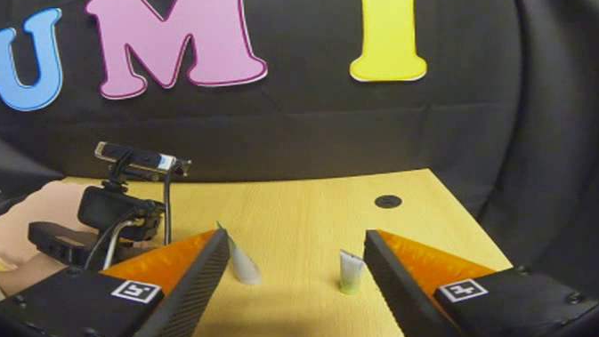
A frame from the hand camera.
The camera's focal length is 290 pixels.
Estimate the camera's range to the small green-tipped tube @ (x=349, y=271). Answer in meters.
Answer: Measured from the camera, the small green-tipped tube @ (x=349, y=271) is 0.34 meters away.
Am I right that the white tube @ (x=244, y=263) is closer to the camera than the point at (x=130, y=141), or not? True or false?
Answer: True.
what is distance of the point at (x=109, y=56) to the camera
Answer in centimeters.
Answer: From where the picture was taken, the point at (x=109, y=56) is about 45 centimeters away.
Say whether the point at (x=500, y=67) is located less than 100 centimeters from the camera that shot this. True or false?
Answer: True.
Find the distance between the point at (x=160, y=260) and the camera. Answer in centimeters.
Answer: The z-distance from the camera to the point at (x=160, y=260) is 11 centimeters.
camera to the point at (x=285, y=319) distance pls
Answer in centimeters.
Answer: The point at (x=285, y=319) sits 34 centimeters from the camera.
